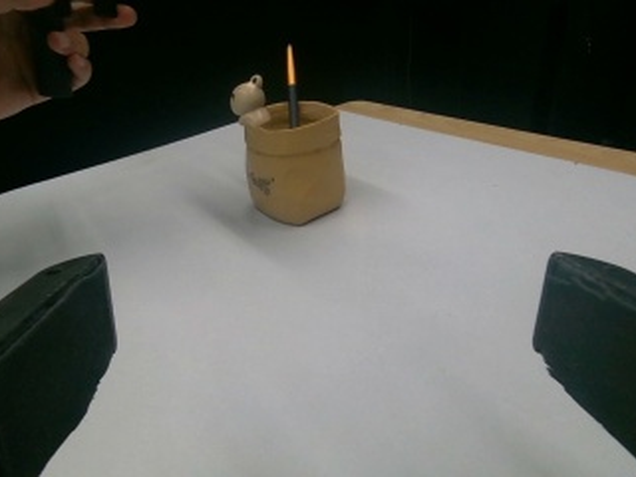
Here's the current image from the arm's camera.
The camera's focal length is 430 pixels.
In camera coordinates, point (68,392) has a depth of 6.8 cm.
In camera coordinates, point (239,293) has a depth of 27.2 cm.
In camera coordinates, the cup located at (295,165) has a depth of 31.3 cm.
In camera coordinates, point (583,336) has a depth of 7.9 cm.
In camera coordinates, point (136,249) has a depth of 32.9 cm.
